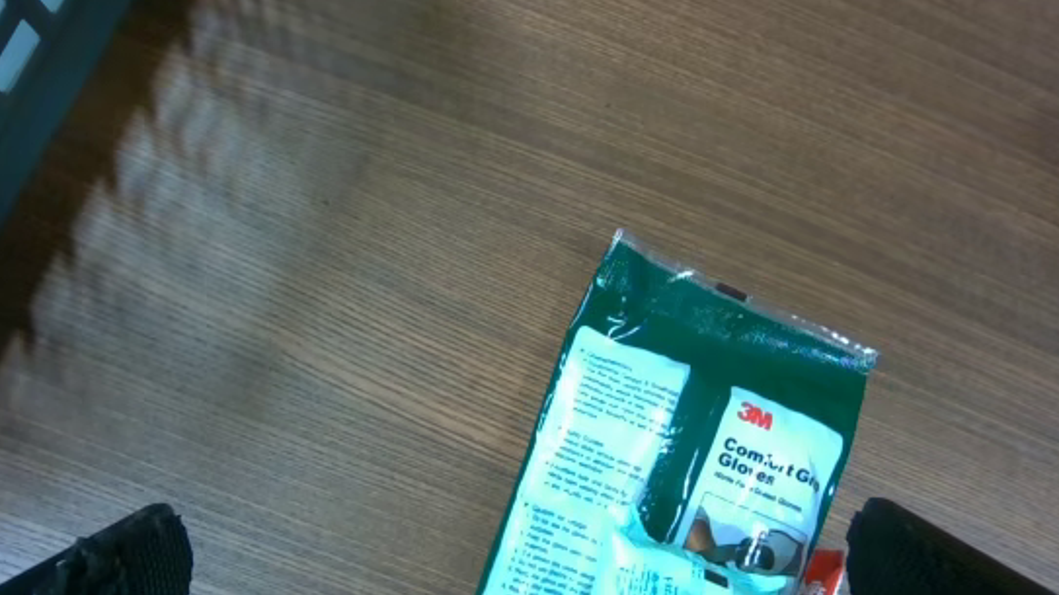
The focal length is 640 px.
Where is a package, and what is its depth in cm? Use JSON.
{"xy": [699, 420], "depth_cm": 26.9}
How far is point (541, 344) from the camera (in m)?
0.284
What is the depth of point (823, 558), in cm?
26.5
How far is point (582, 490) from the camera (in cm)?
25.8
